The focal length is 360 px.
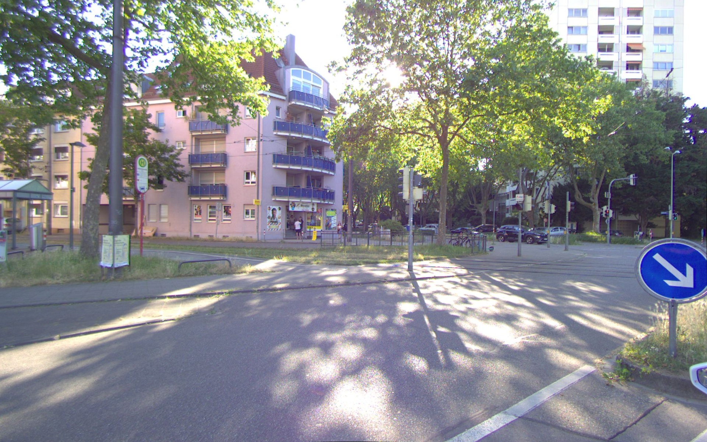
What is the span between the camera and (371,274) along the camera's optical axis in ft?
35.4

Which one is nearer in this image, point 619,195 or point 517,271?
point 517,271

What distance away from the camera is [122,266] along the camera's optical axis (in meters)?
10.9

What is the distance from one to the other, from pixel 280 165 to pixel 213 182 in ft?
19.3

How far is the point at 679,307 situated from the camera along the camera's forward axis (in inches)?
201

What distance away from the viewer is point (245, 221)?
3098 centimetres

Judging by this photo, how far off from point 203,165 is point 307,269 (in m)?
24.0

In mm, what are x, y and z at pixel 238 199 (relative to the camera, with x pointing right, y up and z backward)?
(-10094, 1965, -31125)

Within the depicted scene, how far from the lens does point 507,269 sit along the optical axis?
40.9 ft

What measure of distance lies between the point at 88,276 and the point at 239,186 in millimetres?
21988

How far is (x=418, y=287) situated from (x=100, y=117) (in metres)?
11.7

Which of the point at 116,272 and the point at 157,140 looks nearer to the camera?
the point at 116,272

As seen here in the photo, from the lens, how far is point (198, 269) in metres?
11.3

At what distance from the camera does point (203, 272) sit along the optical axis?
11.2 m

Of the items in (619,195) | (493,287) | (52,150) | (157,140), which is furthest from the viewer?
(619,195)

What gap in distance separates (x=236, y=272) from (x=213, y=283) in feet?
7.19

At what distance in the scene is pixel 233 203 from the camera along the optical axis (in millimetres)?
31272

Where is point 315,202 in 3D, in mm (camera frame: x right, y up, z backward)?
(-3882, 1947, -34633)

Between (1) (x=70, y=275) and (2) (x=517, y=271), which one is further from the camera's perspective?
(2) (x=517, y=271)

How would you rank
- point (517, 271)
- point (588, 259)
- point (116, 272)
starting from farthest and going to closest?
point (588, 259) > point (517, 271) > point (116, 272)

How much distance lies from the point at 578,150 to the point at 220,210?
39.7 metres

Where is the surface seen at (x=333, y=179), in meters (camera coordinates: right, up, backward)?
(-2.23, 4.28, -36.17)

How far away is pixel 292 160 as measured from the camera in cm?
3186
